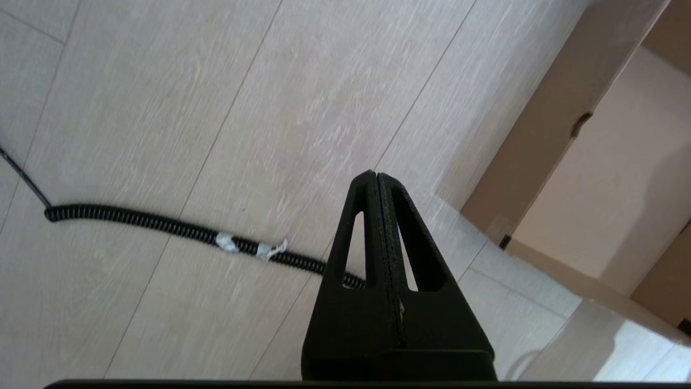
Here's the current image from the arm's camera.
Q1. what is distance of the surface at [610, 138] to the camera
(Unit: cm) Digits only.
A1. 45.2

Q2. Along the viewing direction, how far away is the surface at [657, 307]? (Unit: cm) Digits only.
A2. 48.6

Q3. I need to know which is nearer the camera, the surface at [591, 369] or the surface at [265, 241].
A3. surface at [265, 241]

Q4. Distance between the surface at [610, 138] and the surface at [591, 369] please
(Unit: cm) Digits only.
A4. 37.9

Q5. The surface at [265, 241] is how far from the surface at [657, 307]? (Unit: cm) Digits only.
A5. 55.9

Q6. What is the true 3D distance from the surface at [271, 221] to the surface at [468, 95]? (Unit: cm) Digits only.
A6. 30.0

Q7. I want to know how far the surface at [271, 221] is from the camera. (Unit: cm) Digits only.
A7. 47.0

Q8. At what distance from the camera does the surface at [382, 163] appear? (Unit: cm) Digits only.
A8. 45.5

